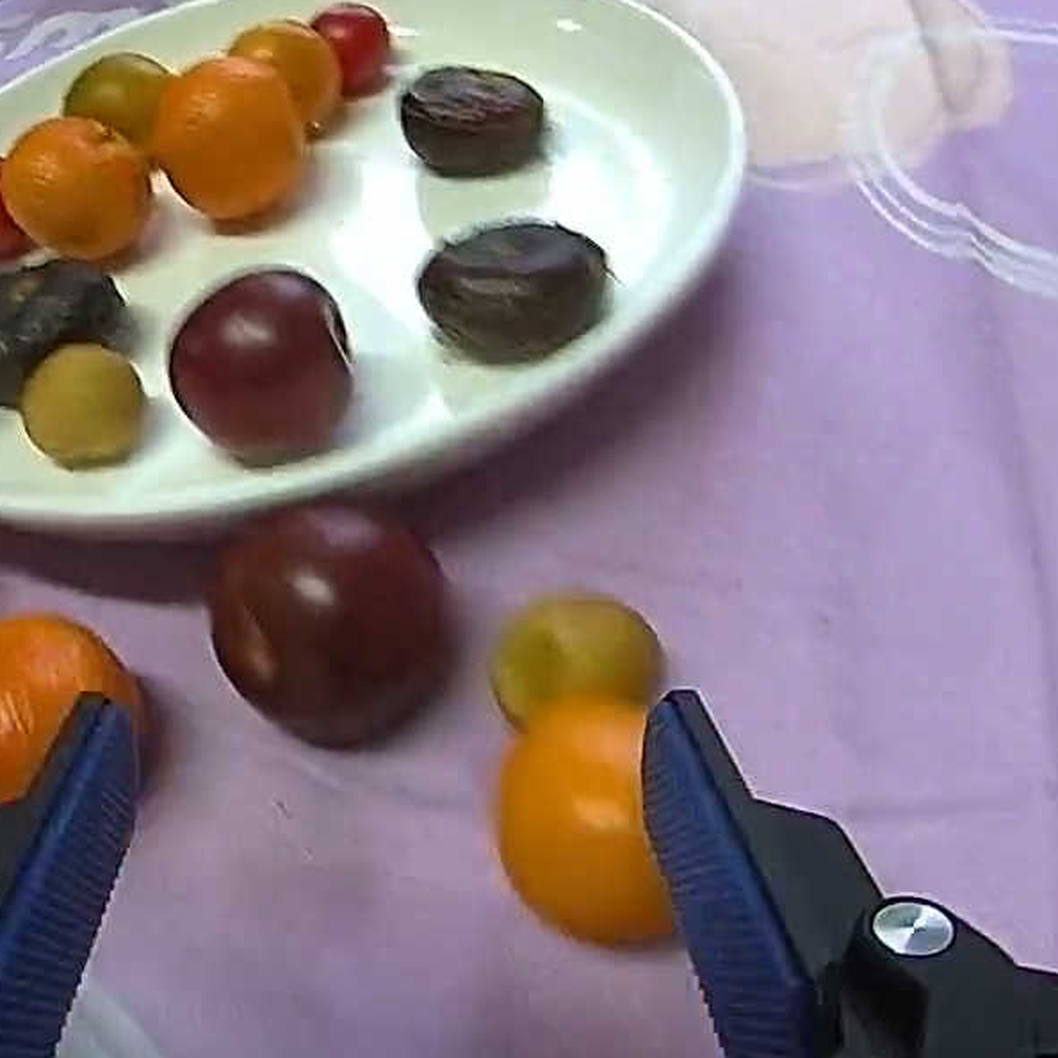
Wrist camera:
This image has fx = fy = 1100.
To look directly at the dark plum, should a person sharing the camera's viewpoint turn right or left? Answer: left
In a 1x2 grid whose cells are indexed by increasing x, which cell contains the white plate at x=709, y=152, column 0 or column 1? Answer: column 1
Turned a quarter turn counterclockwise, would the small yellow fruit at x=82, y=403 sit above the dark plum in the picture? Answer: no
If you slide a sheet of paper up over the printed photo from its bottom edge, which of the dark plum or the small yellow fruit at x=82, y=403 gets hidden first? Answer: the dark plum
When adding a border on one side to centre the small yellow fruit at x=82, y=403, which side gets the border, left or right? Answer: left
